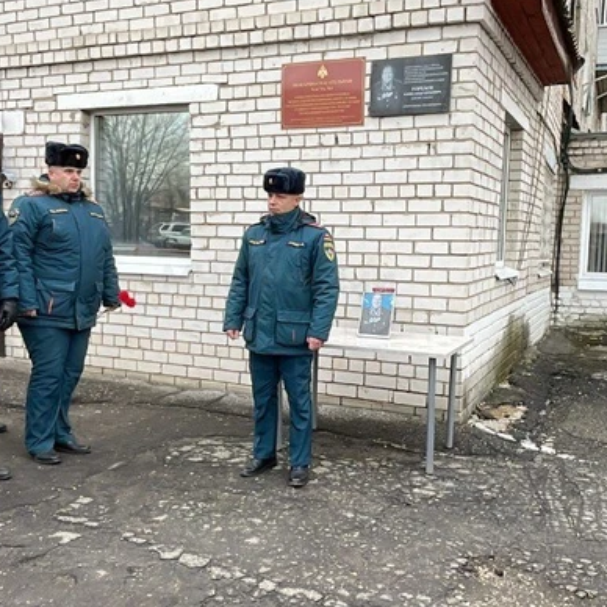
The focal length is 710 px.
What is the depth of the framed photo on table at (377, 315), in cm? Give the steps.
Opposite edges: (380, 285), (374, 337)
Actual size ≈ 35.2 cm
Size in pixels = √((380 - 374)² + (337 - 285)²) = 52 px
Distance = focal length × actual size / size in pixels = 710 × 35.2 / 52 = 480.6 cm
